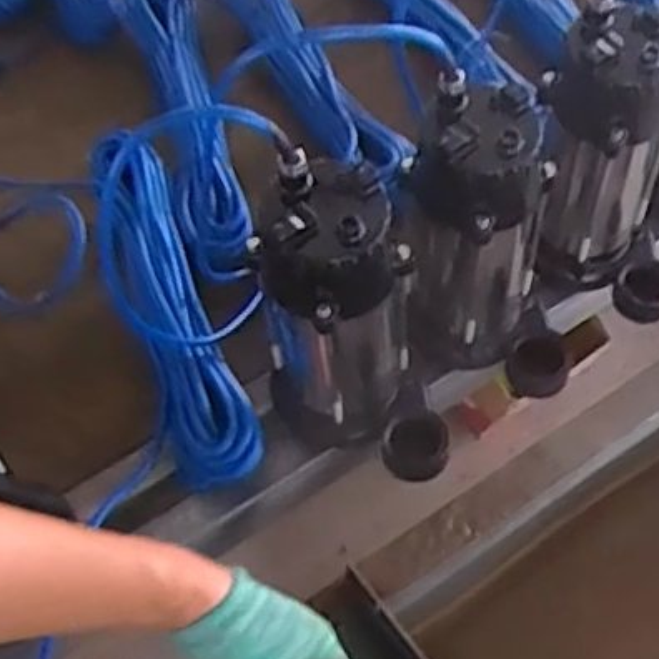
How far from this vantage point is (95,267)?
927 millimetres

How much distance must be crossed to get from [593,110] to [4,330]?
1.903ft

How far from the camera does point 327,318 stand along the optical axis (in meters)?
0.661

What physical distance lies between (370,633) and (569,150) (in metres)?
0.419

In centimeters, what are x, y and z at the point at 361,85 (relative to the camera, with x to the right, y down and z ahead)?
(4.3, -26.3, 112.4)

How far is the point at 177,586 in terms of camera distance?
1.865 feet

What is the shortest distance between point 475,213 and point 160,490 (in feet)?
1.088

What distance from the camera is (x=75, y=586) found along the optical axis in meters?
0.545

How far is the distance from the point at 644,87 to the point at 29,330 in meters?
0.601

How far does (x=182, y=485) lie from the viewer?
775 millimetres

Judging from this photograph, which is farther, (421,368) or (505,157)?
(421,368)

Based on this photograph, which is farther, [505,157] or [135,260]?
[135,260]

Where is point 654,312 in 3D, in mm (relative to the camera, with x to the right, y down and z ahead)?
(293, -17, 836)

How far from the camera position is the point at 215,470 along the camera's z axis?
0.772m

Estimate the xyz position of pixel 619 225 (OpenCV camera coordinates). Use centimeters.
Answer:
(26.2, -9.3, 85.2)

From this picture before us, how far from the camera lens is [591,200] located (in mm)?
793

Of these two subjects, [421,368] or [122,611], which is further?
[421,368]

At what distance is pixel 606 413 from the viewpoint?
79.7 cm

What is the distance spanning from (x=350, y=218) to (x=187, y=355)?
9.05 inches

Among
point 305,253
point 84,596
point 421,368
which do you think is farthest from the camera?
point 421,368

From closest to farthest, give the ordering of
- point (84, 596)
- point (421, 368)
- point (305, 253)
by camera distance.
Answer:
1. point (84, 596)
2. point (305, 253)
3. point (421, 368)

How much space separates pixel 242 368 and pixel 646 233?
0.397 meters

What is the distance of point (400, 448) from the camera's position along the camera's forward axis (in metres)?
0.777
